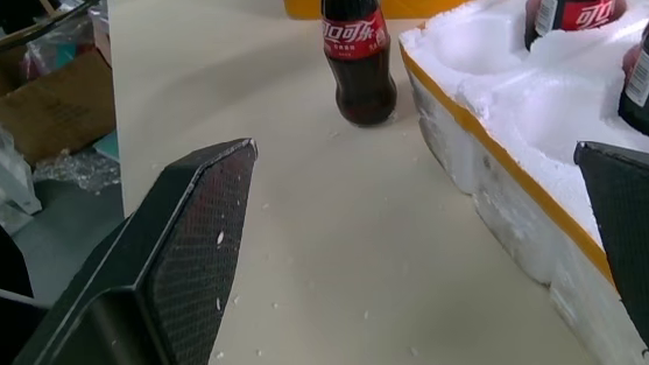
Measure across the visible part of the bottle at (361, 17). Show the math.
Physical span ~ 4.6 cm
Edges: (323, 23), (383, 15)
Span in the image = sqrt((383 - 323)**2 + (23 - 15)**2) = 61 px
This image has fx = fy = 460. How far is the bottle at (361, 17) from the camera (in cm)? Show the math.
Distance from the camera = focal length * physical span / span in the image = 460 * 4.6 / 61 = 34.7 cm
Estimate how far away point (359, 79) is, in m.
0.375
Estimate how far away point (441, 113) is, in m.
0.304
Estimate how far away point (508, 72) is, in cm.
28.4
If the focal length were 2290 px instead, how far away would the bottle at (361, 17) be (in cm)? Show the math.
Distance from the camera = focal length * physical span / span in the image = 2290 * 4.6 / 61 = 172.7 cm
